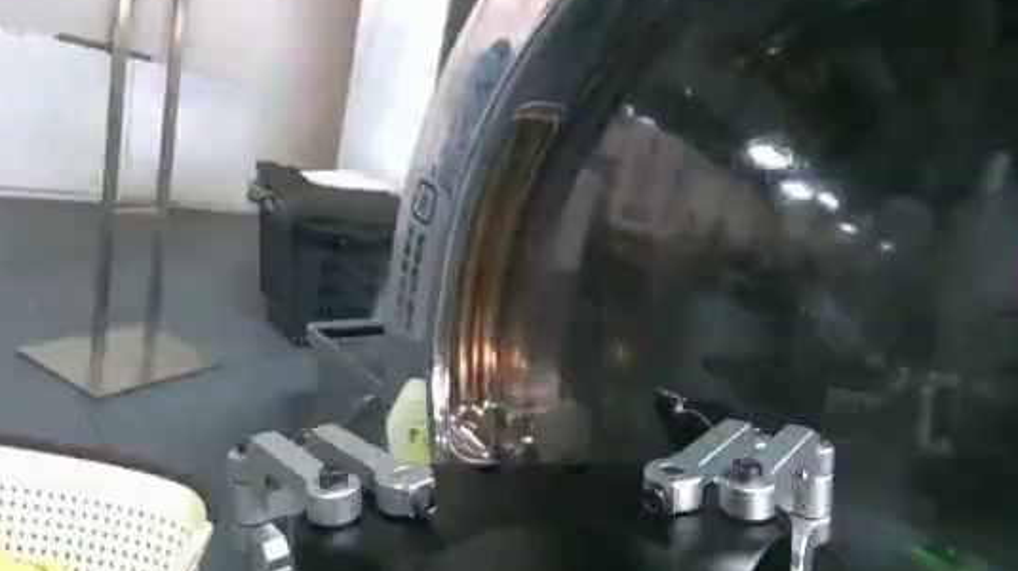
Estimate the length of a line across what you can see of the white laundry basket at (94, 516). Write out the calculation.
Real size ≈ 12.1 cm
Edge pixels: (23, 558), (54, 450)
Apparent size = √((54 - 23)² + (558 - 450)²) = 112 px
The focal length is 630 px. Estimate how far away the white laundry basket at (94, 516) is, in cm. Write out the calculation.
Distance from the camera = focal length × real size / apparent size = 630 × 12.1 / 112 = 68.1 cm
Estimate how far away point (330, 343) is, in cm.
109.7
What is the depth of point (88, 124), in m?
2.728
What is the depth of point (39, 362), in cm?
127.5
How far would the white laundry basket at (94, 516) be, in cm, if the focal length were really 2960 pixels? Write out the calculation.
Distance from the camera = focal length × real size / apparent size = 2960 × 12.1 / 112 = 319.8 cm
